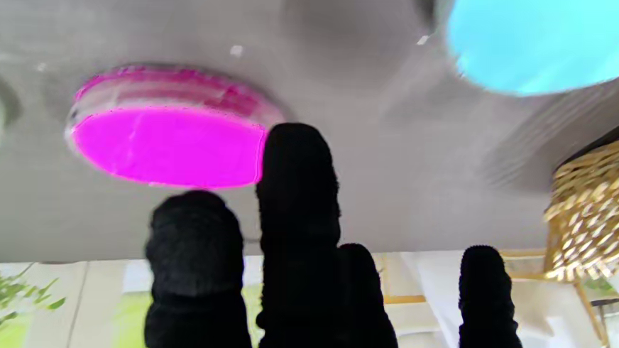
Kindly provide the distance between the spot at 122,75 and the spot at 182,236. (in inches) A rough figure will do.
=> 4 inches
Which sits in front relative to the camera, the spot at 182,236 or the spot at 104,32?
=> The spot at 182,236
What's the camera depth reading for the spot at 178,62, in inches? A rough figure will do.
=> 6 inches
Roughly how far is the spot at 178,62 from the spot at 104,32 in the actual scene, in inches? A rough figure will do.
=> 1 inch
Now find how far the spot at 102,162 is from the spot at 457,151. (in inches) A rough figure will do.
=> 8 inches
I'd like the distance from the camera to the spot at 122,75. (in inches) A rough figure will do.
=> 6 inches
What's the distance from my viewpoint to the spot at 102,162, in inches? A rough figure will do.
=> 8 inches
Quick one: depth of the spot at 115,125, in inches? A rough figure will do.
=> 6 inches
